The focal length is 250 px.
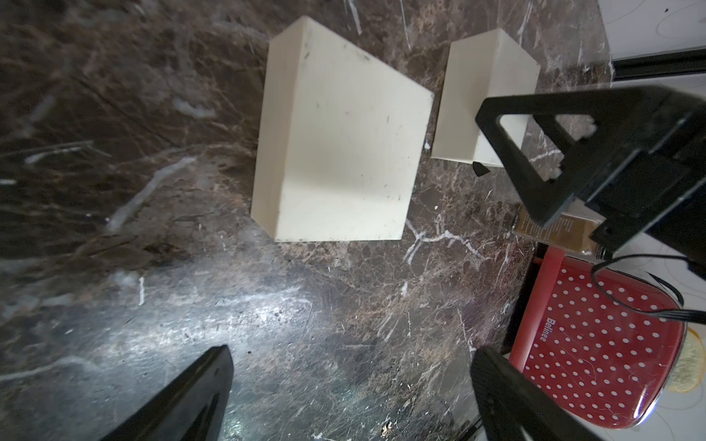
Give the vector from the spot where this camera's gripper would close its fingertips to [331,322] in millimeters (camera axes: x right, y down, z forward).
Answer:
(-14, 21, 90)

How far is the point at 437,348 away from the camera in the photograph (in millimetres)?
314

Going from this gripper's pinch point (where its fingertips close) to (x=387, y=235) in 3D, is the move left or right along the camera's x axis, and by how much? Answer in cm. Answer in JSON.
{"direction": "right", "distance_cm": 2.2}

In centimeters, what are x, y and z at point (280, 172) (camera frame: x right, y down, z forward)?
(-2.7, -1.8, 9.7)

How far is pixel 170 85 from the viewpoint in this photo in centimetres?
9.7

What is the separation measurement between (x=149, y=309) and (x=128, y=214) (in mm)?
42

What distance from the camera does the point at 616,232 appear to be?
12.9 centimetres

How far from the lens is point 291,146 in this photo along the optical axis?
0.095 metres

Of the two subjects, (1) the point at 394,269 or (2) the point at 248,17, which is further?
(1) the point at 394,269

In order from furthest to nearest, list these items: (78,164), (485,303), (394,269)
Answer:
1. (485,303)
2. (394,269)
3. (78,164)

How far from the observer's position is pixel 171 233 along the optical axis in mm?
110

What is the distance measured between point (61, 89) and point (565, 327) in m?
0.628

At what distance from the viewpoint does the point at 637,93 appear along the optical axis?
0.101 meters

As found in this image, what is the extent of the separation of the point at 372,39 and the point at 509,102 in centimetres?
9.0

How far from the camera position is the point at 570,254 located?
45.6cm

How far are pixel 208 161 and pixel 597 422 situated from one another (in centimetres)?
65.6

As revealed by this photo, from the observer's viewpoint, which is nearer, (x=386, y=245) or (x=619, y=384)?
(x=386, y=245)

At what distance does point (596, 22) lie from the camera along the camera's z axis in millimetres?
357

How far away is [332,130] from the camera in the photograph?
0.339 feet

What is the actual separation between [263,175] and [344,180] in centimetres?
3.7

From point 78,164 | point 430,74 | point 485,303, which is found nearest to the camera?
point 78,164

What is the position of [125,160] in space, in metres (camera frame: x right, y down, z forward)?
(-0.086, -0.022, 0.094)

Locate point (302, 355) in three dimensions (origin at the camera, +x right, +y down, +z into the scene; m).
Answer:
(-0.034, 0.090, 0.177)

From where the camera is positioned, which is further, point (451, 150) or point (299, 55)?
point (451, 150)

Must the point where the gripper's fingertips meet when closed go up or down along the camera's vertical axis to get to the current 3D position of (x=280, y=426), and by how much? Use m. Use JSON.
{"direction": "down", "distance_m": 0.091}

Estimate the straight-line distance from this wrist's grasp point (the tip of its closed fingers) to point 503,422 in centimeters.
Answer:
5.3

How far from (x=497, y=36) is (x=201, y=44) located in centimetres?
17.3
